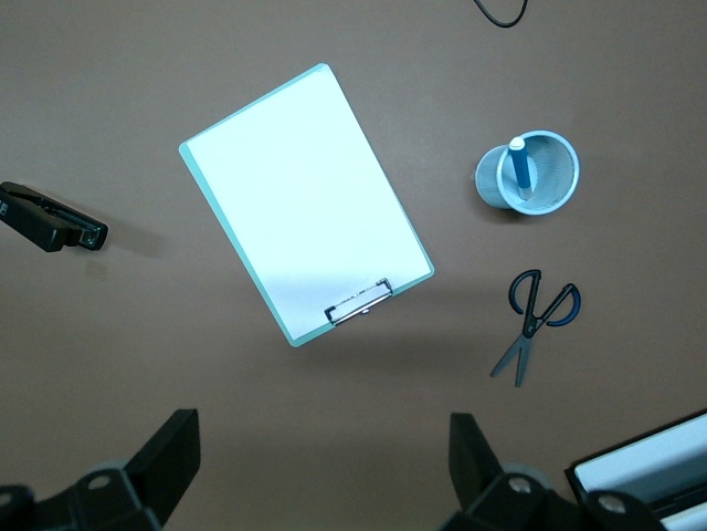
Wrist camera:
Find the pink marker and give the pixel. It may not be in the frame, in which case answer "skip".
skip
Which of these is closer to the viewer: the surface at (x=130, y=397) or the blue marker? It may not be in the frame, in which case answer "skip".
The blue marker is closer.
